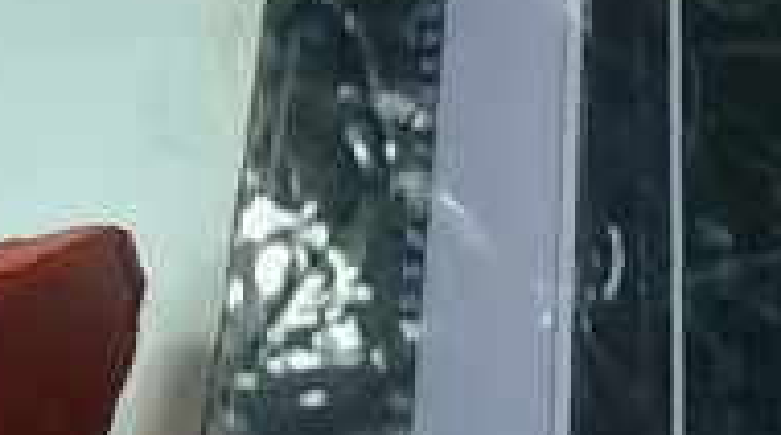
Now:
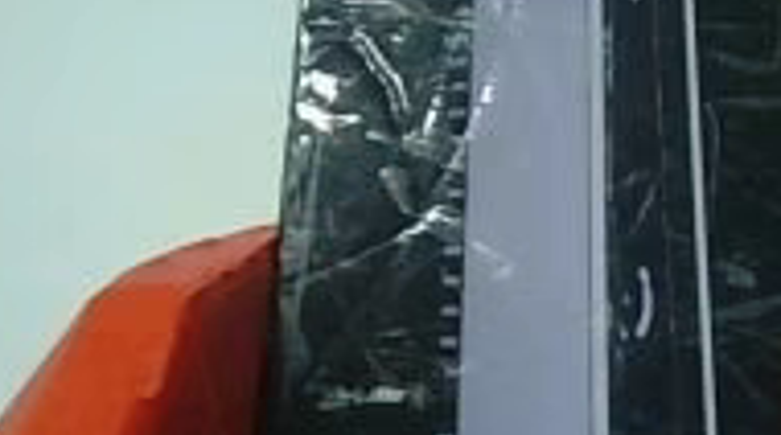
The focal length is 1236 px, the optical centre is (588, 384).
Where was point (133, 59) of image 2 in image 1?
out of view
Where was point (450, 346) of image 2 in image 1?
moved
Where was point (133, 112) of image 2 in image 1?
out of view
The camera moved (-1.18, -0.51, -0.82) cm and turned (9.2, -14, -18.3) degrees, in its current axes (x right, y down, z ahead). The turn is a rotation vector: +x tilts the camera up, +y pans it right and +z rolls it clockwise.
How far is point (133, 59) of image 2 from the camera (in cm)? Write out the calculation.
Match in image 1: out of view, so can't triangulate
Depth by eye ≈ 19.0 cm
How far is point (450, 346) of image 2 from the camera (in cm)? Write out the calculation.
Match in image 1: it moved, so can't triangulate
Depth by eye ≈ 11.1 cm
